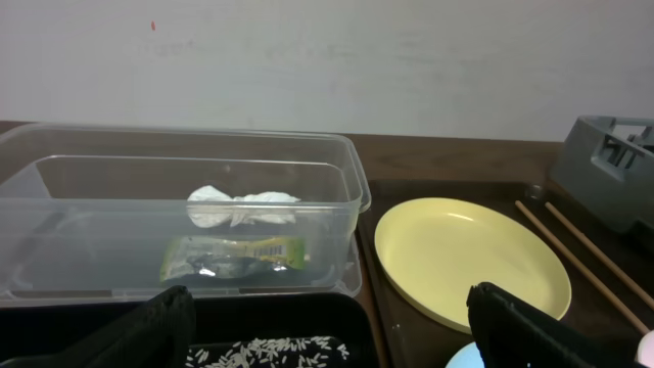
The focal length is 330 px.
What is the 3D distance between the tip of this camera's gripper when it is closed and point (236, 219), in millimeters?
174

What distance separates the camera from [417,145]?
595mm

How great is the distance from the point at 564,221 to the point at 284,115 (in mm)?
451

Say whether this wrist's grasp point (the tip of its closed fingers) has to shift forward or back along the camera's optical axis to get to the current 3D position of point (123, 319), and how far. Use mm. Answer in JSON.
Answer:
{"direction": "back", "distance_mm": 25}

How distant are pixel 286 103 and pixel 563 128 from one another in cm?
54.1

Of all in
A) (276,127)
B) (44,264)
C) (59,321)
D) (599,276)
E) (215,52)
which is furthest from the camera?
(276,127)

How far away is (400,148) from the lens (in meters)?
0.580

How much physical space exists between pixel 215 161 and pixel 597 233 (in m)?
0.462

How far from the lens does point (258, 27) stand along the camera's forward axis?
520 mm

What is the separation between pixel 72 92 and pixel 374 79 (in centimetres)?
50.9

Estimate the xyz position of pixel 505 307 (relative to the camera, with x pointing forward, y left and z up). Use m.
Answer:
(0.078, -0.041, -0.029)

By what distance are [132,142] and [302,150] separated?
176 millimetres

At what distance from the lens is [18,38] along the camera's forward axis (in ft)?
1.653

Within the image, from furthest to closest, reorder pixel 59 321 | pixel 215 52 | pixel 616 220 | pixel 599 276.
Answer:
1. pixel 215 52
2. pixel 616 220
3. pixel 599 276
4. pixel 59 321

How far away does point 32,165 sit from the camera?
1.035 feet

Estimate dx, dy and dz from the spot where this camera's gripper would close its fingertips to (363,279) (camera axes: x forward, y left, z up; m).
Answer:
(0.217, -0.032, -0.055)

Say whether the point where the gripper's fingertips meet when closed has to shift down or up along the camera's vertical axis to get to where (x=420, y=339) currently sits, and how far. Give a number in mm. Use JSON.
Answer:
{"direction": "down", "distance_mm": 90}

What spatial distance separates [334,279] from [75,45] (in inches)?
21.55

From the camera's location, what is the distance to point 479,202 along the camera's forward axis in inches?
17.29

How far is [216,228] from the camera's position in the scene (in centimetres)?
25.7

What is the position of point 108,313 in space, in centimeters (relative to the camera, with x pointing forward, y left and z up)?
(23.5, 15.9, -9.2)

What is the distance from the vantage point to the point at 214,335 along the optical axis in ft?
0.814

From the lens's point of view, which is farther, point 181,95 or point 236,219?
point 181,95

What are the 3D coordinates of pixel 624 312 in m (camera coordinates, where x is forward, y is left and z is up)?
(0.300, -0.269, -0.116)

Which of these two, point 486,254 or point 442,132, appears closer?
point 486,254

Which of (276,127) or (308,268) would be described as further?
(276,127)

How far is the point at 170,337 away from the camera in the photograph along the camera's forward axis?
0.082 m
